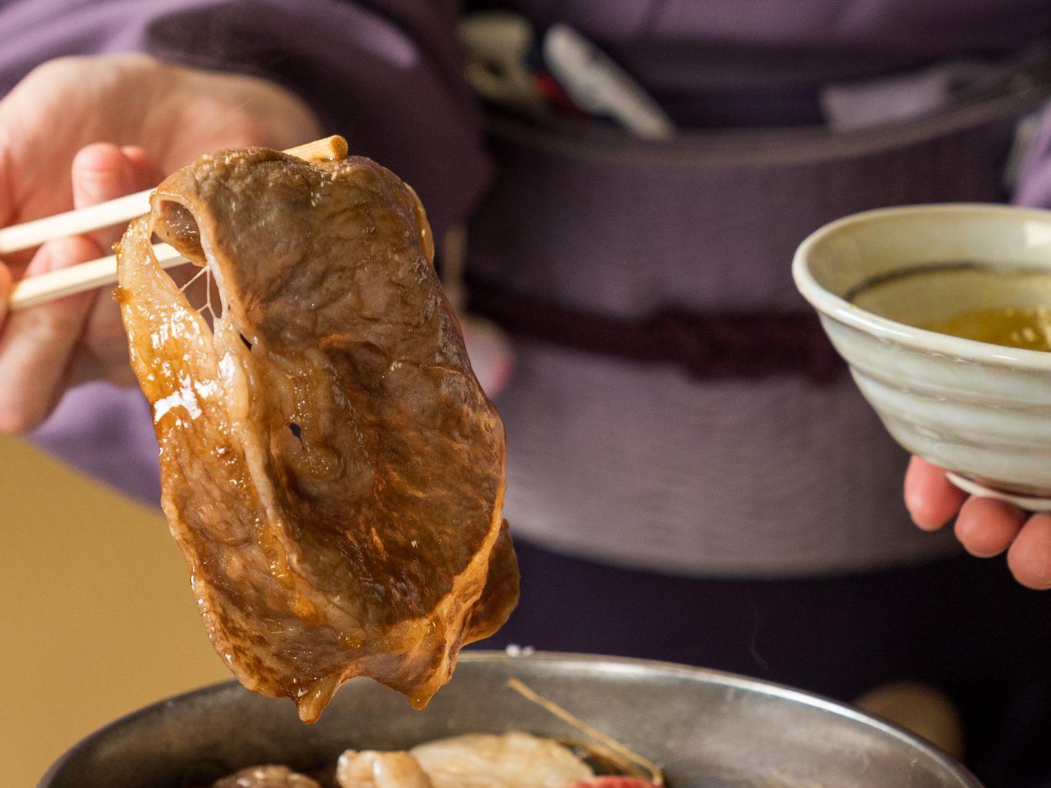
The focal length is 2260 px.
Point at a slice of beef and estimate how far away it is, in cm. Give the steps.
Location: (319, 425)
Endpoints: (241, 149), (416, 705)
Size in the image = √((416 − 241)² + (705 − 149)²) = 583 px
Physical size ≈ 12.7 cm
Depth = focal length × physical size ÷ size in the image = 2260 × 12.7 ÷ 583 = 49.2 cm
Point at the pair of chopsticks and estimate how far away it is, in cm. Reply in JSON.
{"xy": [35, 237], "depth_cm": 58.3}
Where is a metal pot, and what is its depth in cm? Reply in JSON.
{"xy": [612, 697], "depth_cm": 58.7}
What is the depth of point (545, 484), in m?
0.789
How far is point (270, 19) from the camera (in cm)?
67.6
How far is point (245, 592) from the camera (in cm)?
49.2
